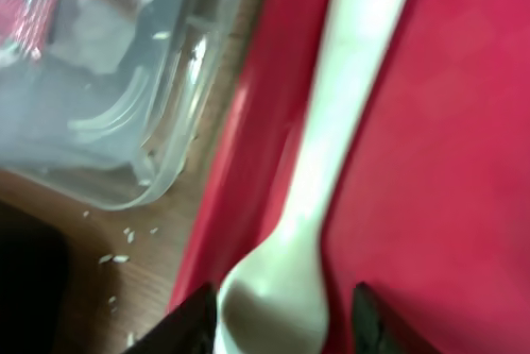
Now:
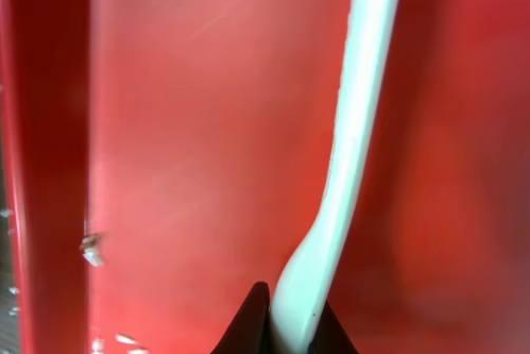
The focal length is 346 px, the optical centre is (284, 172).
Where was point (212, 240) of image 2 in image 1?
out of view
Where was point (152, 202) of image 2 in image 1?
out of view
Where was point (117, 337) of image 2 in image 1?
out of view
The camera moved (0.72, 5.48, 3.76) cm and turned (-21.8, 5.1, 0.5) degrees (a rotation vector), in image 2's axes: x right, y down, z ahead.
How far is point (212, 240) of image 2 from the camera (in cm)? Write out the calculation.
In image 1: out of view, so can't triangulate
Depth by eye ≈ 10.2 cm
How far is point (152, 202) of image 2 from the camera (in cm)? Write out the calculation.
In image 1: out of view, so can't triangulate
Depth by eye ≈ 10.3 cm
